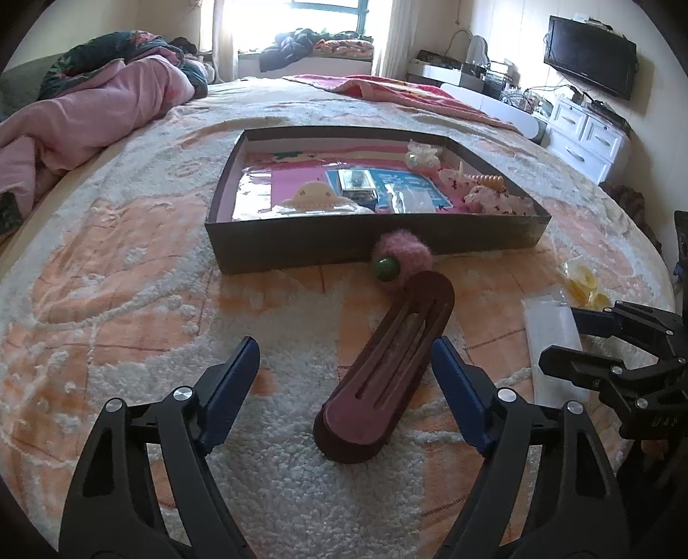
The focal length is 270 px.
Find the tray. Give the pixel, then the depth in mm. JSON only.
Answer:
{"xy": [301, 245], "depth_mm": 161}

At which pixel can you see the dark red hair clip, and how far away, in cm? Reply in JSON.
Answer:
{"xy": [387, 378], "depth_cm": 11.0}

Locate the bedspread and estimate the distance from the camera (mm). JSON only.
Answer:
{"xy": [129, 275], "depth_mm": 152}

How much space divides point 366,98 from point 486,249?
0.65 m

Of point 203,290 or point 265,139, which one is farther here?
point 265,139

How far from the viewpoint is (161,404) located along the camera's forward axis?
6.1 cm

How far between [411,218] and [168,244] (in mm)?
186

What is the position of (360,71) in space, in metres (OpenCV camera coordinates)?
(0.189, -2.133, 2.186)

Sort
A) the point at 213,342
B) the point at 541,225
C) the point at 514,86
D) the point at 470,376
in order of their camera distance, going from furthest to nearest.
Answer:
the point at 514,86 > the point at 541,225 > the point at 213,342 > the point at 470,376

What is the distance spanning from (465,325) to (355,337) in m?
0.07

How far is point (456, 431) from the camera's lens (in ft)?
0.33

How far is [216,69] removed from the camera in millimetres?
1578

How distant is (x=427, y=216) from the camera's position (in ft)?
0.54

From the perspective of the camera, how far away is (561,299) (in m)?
0.17

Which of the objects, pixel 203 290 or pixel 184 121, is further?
pixel 184 121

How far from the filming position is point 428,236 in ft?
0.58

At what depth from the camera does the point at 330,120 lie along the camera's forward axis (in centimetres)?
46.0

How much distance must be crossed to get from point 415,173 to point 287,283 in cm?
22.9

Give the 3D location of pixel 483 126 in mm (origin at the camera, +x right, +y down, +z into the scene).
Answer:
(484, -511, 719)

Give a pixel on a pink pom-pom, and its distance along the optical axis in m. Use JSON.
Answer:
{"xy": [402, 253], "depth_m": 0.143}

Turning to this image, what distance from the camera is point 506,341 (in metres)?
0.14
